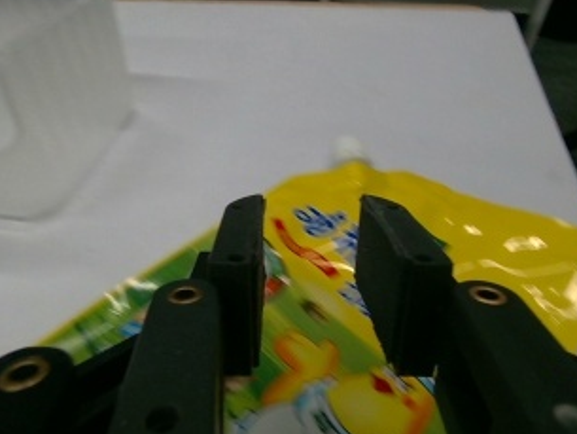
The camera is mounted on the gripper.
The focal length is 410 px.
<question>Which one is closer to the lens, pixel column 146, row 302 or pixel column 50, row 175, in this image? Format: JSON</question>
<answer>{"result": "pixel column 146, row 302"}</answer>
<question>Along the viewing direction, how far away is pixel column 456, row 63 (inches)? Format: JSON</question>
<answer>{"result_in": 13}</answer>
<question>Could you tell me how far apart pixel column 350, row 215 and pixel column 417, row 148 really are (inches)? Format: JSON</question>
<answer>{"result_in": 3}</answer>
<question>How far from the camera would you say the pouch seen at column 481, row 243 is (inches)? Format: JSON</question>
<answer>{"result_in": 8}</answer>
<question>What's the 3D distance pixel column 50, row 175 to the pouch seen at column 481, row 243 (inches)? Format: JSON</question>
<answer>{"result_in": 9}</answer>
